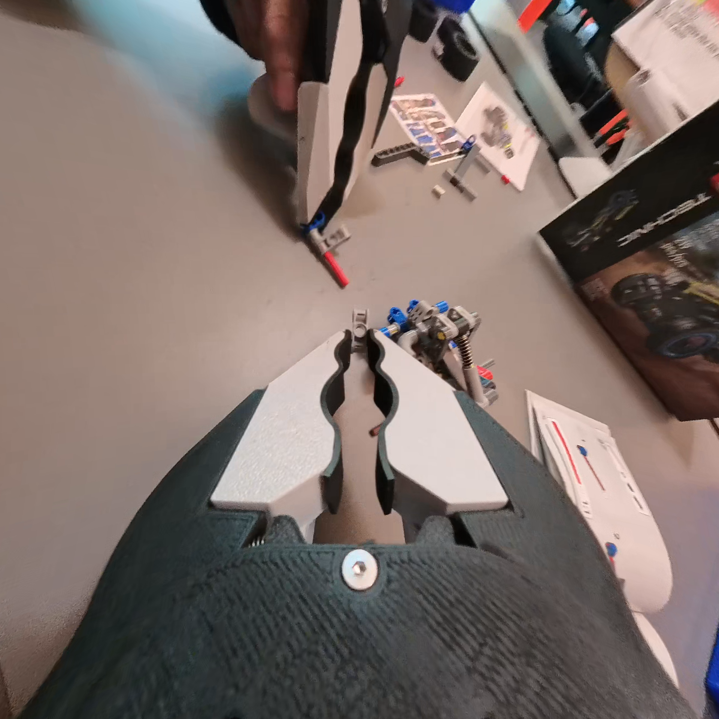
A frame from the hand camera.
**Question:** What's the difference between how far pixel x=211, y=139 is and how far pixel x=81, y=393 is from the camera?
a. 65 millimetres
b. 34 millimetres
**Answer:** a

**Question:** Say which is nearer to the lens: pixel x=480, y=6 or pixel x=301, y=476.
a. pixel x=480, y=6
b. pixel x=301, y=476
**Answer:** b

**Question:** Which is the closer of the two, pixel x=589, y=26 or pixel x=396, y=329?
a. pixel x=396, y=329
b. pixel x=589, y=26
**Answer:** a

